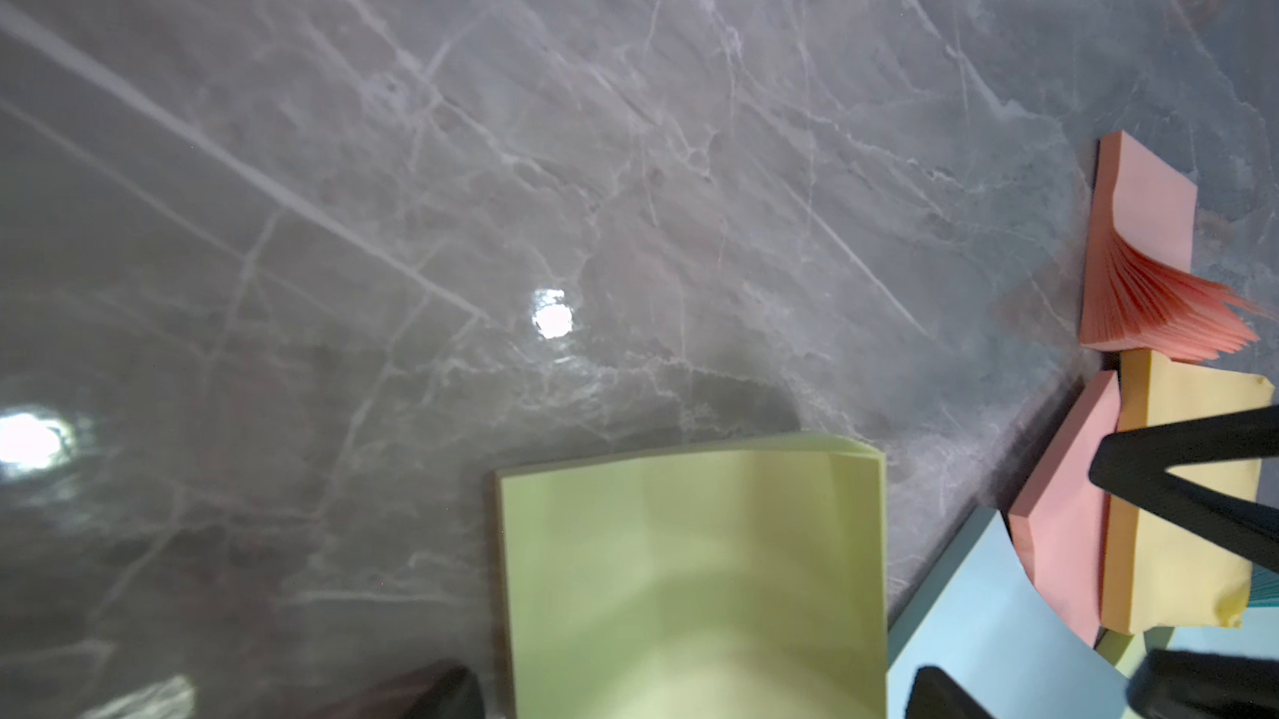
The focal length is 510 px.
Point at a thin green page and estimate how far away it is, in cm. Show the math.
Position in the image: (645, 672)
Opposite edges: (512, 653), (885, 650)
Apparent size = √((885 − 512)² + (653 − 650)²) = 373 px
True size ≈ 7.2 cm
Distance = focal length × true size / apparent size = 510 × 7.2 / 373 = 9.8 cm
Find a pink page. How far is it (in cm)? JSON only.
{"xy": [1060, 507], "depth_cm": 18.4}
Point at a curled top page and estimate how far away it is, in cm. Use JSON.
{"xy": [1151, 305], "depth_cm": 18.3}
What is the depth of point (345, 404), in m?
0.086
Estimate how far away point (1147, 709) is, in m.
0.093
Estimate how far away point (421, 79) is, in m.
0.088
